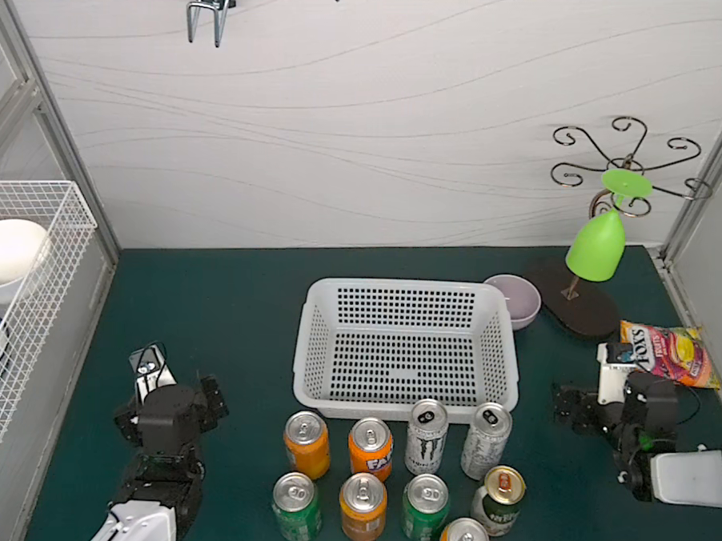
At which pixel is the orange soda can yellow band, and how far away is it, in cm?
(308, 441), 84.5 cm
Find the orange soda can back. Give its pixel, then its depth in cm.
(364, 495), 78.8 cm
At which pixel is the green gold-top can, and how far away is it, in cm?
(495, 502), 78.8 cm
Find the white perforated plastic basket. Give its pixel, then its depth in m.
(358, 336), 1.102 m
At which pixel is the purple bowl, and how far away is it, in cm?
(523, 297), 112.1 cm
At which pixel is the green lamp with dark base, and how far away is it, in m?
(587, 306), 1.140 m
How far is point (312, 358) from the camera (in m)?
0.987
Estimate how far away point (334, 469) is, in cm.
92.4
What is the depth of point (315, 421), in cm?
86.4
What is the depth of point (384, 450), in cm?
83.9
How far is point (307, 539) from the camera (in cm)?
84.6
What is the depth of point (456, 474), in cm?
92.6
